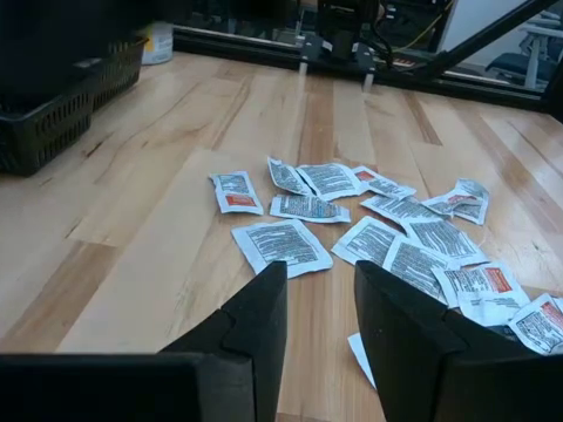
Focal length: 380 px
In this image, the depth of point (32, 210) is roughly 10.1 in.
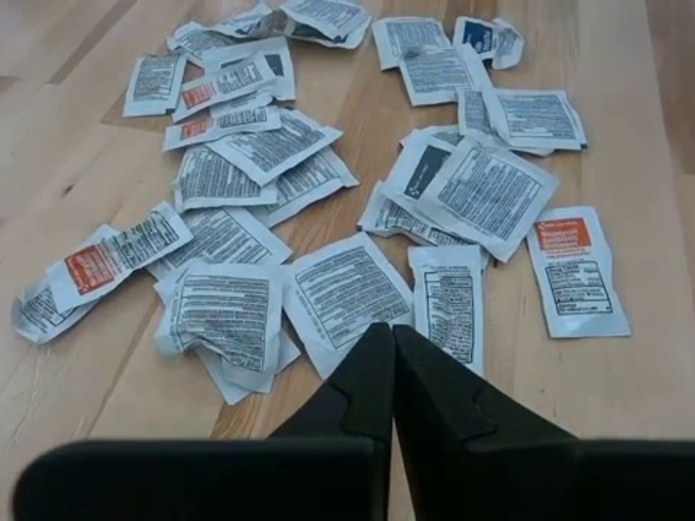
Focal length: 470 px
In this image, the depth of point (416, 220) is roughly 8.4 in.
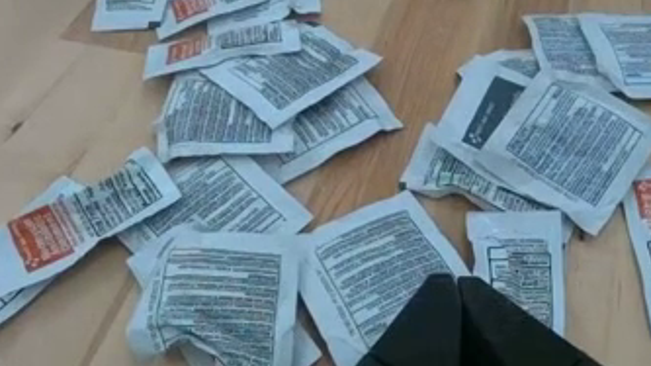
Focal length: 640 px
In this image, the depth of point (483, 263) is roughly 7.7 in.
